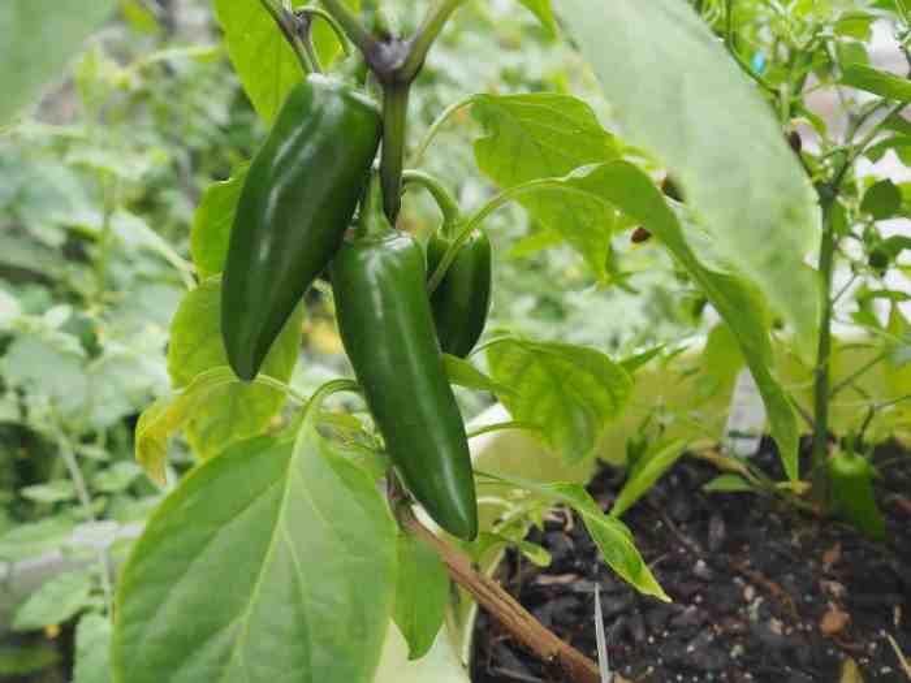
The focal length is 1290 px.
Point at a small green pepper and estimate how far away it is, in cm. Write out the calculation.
Location: (461, 293)
Edge pixels: (457, 355), (471, 236)
Apparent size = √((471 − 457)² + (355 − 236)²) = 120 px
Real size ≈ 3.4 cm
Distance from the camera = focal length × real size ÷ apparent size = 1290 × 3.4 ÷ 120 = 36.5 cm
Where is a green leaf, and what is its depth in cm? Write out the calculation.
Location: (712, 284)
Edge pixels: (616, 161), (798, 474)
Apparent size = √((798 − 616)² + (474 − 161)²) = 362 px
Real size ≈ 8.7 cm
Distance from the camera = focal length × real size ÷ apparent size = 1290 × 8.7 ÷ 362 = 31.0 cm
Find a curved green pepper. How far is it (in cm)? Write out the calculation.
Location: (405, 374)
Edge pixels: (363, 238), (457, 535)
Apparent size = √((457 − 363)² + (535 − 238)²) = 312 px
Real size ≈ 7.8 cm
Distance from the camera = focal length × real size ÷ apparent size = 1290 × 7.8 ÷ 312 = 32.2 cm
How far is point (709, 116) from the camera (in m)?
0.238
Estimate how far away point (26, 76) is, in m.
0.221
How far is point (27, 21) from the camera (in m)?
0.225
